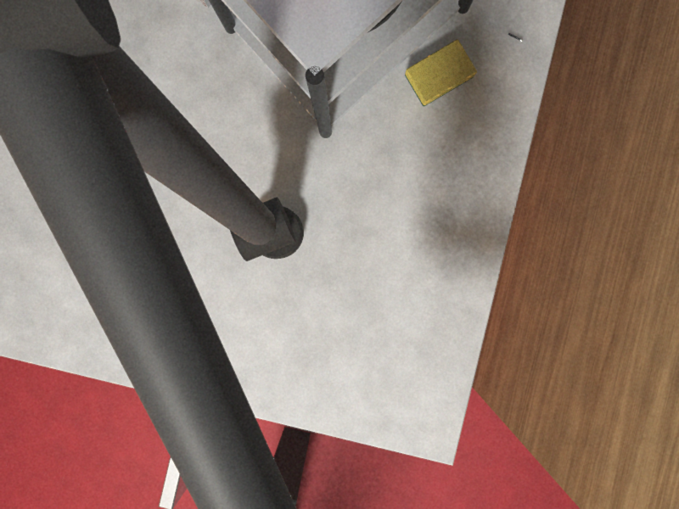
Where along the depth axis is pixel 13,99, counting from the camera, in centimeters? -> 23.7 centimeters
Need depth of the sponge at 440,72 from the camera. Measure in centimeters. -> 91.6 centimeters
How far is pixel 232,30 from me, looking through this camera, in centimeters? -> 93.4 centimeters
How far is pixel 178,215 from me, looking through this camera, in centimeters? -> 95.2 centimeters
